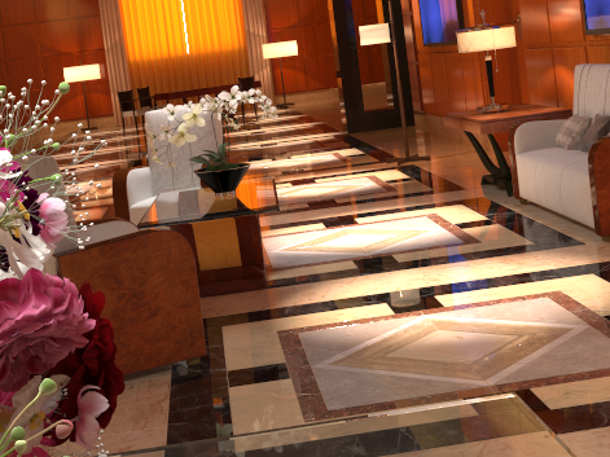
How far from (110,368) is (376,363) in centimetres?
386

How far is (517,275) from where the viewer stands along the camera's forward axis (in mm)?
5893

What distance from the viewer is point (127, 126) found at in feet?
86.8

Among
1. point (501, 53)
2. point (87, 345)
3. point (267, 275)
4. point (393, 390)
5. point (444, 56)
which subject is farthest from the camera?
point (444, 56)

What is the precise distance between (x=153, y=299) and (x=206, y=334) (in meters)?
0.72

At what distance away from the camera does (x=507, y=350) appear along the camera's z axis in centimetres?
458

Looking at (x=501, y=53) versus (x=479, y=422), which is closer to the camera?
(x=479, y=422)

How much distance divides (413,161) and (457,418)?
33.4 ft

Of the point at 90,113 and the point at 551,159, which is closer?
the point at 551,159

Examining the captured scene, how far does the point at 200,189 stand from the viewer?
7061mm

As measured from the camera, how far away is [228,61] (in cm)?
2735

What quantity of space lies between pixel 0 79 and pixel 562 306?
77.8 feet

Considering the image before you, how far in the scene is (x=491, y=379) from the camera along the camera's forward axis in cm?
423

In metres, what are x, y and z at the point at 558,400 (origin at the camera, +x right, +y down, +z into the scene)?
(0.85, 0.57, 3.92)

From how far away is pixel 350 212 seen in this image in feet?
28.6

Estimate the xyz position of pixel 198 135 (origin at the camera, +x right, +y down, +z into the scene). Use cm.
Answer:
(-75, -66, 804)

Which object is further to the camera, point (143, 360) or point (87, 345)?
point (143, 360)

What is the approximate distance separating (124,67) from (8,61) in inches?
108

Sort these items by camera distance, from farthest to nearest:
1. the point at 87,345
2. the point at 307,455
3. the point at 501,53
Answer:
the point at 501,53
the point at 307,455
the point at 87,345

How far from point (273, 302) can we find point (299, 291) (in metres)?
0.23

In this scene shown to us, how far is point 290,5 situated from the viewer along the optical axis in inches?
1079

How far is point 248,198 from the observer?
249 inches

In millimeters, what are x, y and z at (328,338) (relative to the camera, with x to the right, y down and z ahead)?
(102, 477, 5102)
